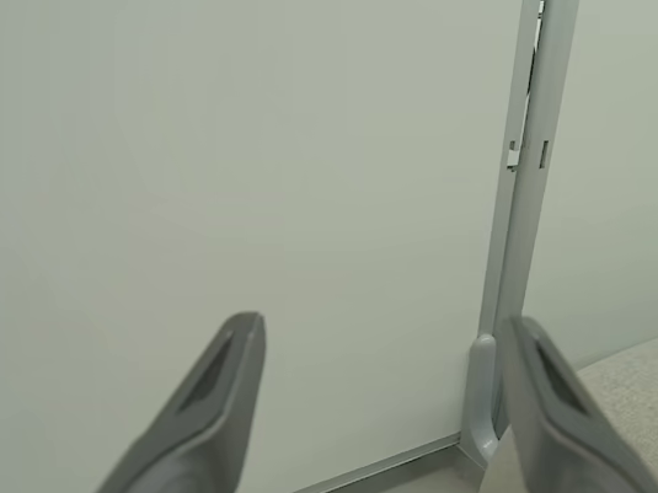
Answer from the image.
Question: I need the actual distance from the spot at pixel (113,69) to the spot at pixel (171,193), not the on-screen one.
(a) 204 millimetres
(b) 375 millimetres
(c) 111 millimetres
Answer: c

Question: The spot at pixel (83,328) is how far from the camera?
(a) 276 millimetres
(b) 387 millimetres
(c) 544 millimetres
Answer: c

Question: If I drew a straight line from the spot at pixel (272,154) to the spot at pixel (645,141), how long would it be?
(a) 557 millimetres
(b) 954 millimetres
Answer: a

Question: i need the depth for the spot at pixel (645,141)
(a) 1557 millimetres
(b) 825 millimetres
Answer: b

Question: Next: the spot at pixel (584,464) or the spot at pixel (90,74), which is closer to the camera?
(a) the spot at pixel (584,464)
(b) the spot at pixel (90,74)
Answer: a

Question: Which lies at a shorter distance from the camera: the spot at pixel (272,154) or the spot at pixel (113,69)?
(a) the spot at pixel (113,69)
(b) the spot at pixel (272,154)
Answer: a

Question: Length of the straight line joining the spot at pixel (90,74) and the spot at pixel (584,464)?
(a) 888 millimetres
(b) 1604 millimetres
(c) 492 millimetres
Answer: c

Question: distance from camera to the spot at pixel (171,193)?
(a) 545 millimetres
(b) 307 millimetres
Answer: a

